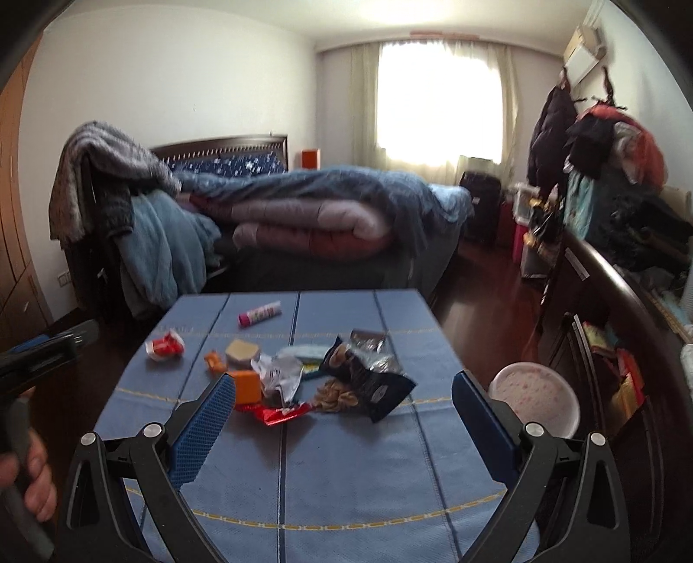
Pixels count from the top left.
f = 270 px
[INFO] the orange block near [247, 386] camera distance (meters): 0.29
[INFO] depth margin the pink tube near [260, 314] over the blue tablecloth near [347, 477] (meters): 0.25
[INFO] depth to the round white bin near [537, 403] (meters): 0.47
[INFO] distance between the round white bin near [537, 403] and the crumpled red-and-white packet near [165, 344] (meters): 0.79
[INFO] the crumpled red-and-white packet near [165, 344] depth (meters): 0.37
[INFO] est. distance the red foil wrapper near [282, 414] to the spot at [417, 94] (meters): 3.39
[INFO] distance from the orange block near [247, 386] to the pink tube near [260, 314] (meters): 0.22
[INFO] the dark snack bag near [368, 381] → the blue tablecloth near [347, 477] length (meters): 0.11
